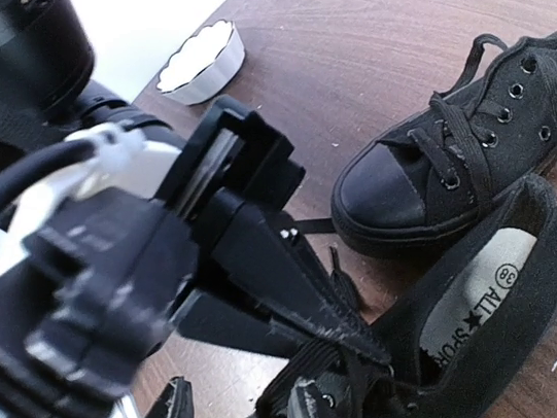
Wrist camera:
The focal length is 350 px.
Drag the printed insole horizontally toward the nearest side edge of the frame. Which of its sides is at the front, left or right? Right
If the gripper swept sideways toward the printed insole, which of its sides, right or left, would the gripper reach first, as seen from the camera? Left
